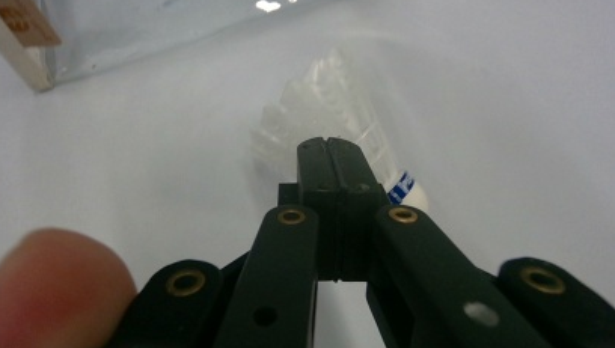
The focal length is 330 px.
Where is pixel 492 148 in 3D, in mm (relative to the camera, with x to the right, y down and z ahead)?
(96, -13, 170)

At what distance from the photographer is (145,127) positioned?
7.09 inches

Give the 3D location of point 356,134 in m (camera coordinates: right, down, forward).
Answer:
(0.025, -0.020, 0.171)

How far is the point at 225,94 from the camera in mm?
186

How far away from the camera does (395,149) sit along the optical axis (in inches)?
6.75

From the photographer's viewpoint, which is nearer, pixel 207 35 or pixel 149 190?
pixel 149 190

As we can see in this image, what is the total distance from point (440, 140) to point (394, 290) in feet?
0.401

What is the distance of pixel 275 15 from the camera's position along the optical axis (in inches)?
8.09

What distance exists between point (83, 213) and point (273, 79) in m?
0.123

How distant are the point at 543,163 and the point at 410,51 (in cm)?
9.3

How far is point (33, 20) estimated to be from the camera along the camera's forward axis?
156mm

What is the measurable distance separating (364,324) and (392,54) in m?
0.147

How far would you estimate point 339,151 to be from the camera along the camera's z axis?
0.111 metres

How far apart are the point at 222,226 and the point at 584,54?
223 millimetres

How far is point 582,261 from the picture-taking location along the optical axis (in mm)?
150

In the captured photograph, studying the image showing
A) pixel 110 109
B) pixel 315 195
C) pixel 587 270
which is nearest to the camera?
pixel 315 195

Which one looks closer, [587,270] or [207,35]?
[587,270]

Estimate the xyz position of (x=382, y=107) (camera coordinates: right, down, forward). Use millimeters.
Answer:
(41, -36, 180)

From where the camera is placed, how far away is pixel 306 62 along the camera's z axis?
0.192 metres

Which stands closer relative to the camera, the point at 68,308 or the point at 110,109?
the point at 68,308

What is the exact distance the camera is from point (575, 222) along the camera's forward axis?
6.14 inches

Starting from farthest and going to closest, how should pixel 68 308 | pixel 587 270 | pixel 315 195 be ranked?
pixel 587 270 > pixel 315 195 > pixel 68 308

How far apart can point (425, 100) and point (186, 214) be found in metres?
0.141
